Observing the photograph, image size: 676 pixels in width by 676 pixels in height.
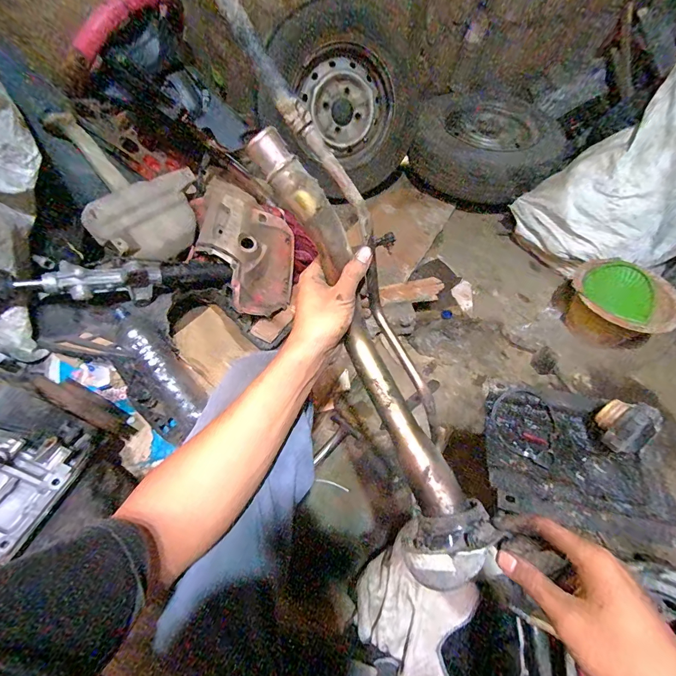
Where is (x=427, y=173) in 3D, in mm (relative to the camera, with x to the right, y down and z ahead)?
(334, -615, 1332)

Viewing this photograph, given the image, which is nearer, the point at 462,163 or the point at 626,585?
the point at 626,585

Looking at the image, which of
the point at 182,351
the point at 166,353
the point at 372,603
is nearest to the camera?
the point at 372,603

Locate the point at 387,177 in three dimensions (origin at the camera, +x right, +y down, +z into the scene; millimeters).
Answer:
(188, -609, 1353)

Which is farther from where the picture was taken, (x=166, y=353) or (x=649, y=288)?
(x=649, y=288)

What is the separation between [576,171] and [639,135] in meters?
0.15

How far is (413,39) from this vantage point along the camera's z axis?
1.19 m

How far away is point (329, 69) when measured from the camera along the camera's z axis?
43.90 inches

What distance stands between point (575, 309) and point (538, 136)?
0.66 meters

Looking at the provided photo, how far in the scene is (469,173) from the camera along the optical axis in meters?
1.30

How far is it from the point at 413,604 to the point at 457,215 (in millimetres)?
1180

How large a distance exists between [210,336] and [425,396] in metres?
0.72

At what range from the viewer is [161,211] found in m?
0.92

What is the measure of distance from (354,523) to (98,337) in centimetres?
78.6

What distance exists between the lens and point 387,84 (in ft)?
3.81

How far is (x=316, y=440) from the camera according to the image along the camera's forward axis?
86.4 cm

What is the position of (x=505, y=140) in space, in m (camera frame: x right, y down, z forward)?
(0.596, -0.705, 1.269)

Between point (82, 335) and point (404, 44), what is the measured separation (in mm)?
1326

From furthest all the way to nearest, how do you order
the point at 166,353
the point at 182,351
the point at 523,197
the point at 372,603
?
the point at 523,197 → the point at 182,351 → the point at 166,353 → the point at 372,603

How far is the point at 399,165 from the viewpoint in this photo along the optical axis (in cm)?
133.2

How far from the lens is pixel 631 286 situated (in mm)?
956

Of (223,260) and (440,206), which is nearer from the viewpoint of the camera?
(223,260)

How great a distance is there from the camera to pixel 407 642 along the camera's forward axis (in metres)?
0.60
